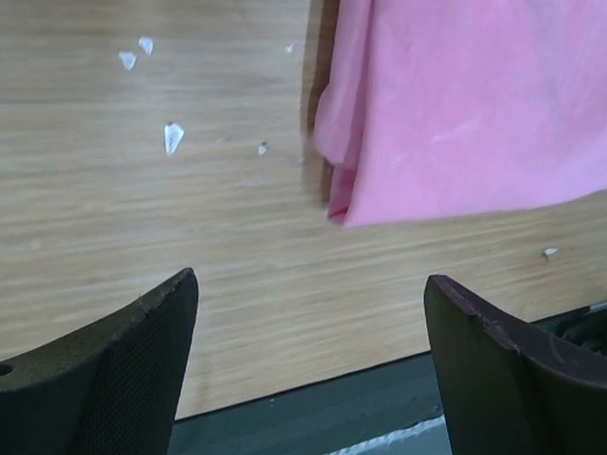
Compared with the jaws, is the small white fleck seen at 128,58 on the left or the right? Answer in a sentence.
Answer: Relative to the gripper, the small white fleck seen at 128,58 is on the left.
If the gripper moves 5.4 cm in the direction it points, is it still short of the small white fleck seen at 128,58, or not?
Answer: yes
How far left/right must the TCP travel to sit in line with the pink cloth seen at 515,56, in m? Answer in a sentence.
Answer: Measured sideways from the fingers, the position of the pink cloth seen at 515,56 is 0.104 m to the right.
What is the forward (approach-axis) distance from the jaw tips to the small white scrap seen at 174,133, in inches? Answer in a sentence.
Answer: The along-axis distance from the fingertips to the small white scrap seen at 174,133 works out to 3.9 in.
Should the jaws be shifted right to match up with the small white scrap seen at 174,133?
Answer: no
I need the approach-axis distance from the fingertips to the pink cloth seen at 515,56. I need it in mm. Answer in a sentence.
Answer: The remaining forward travel before the fingers are even with the pink cloth seen at 515,56 is 144 mm.
